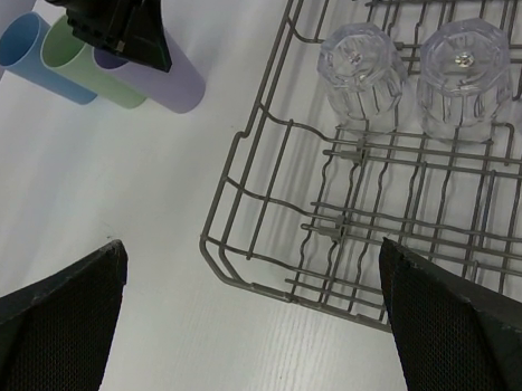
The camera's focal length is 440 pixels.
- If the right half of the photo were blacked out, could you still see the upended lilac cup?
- Yes.
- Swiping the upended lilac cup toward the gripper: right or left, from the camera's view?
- Right.
